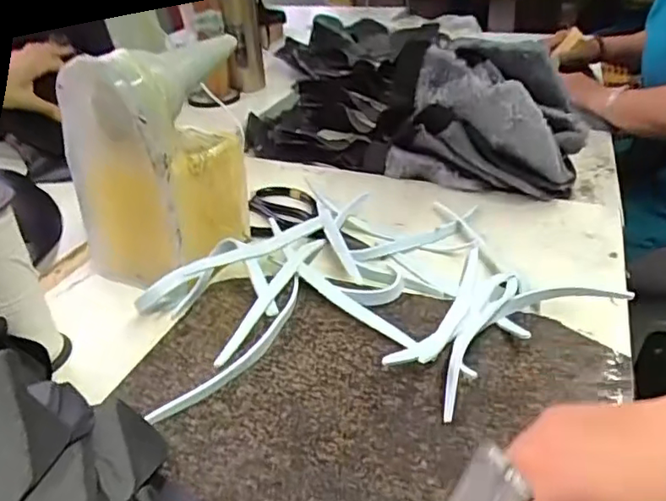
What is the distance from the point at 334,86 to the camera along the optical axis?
793 mm

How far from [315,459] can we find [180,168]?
260 mm

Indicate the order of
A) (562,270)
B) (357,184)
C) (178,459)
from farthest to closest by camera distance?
(357,184) → (562,270) → (178,459)

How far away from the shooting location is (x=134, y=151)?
46.2cm

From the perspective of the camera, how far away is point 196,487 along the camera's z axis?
0.340 meters

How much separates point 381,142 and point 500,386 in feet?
1.311

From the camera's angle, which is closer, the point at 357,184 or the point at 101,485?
the point at 101,485

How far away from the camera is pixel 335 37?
1236mm

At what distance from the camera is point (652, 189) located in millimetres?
974

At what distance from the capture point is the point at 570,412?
0.877 feet

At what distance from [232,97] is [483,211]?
59.1cm

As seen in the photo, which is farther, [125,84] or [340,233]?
[340,233]

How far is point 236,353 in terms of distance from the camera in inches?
17.30

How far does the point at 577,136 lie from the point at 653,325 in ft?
1.682

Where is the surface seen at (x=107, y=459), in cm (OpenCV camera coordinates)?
(-13.1, 12.2, 33.4)

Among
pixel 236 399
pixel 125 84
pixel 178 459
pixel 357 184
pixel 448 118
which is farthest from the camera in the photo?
pixel 357 184

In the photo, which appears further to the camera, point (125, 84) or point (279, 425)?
point (125, 84)

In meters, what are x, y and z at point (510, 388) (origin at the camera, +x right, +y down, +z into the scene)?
(0.122, 0.095, 0.396)

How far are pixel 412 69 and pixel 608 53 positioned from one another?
2.876ft

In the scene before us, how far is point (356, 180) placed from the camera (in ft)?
2.487

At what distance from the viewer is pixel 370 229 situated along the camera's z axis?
613 millimetres

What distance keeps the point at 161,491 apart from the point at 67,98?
1.064ft

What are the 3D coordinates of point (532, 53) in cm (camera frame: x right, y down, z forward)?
(22.5, -22.1, 64.5)
